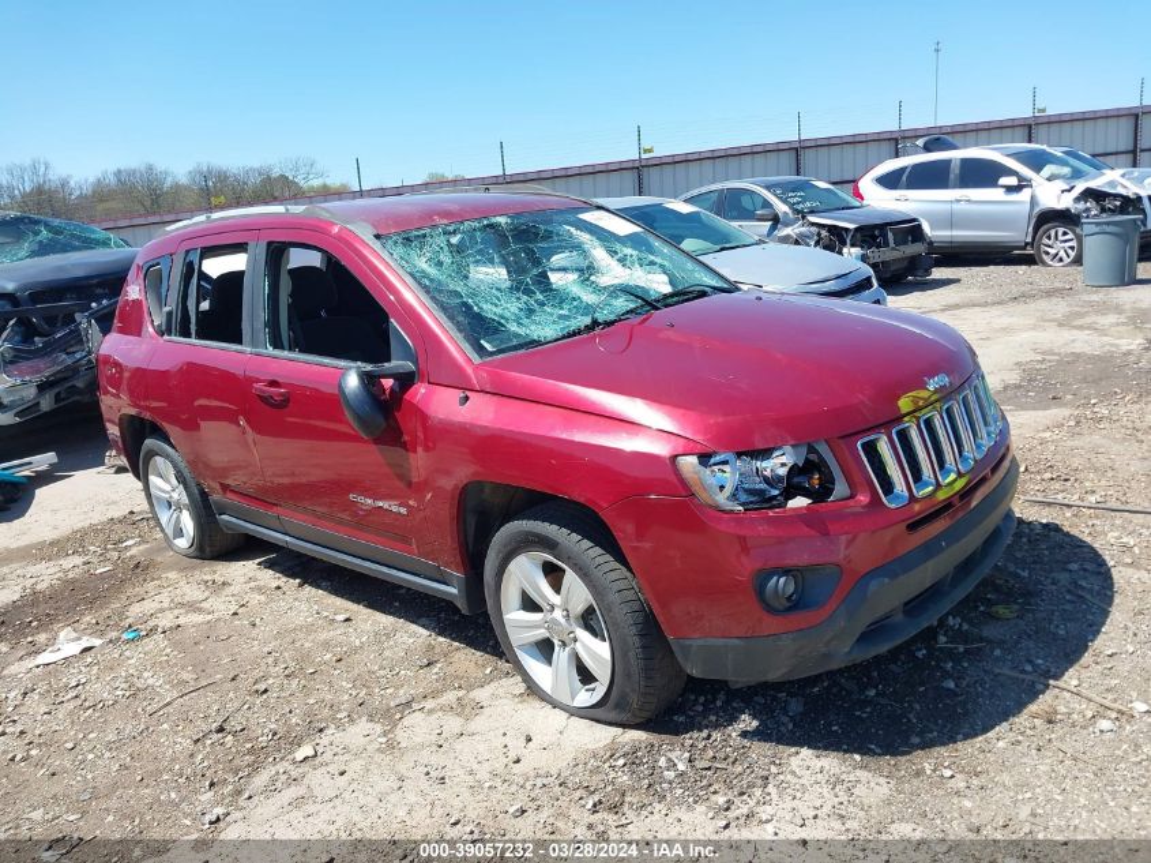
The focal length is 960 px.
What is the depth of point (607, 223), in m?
4.76
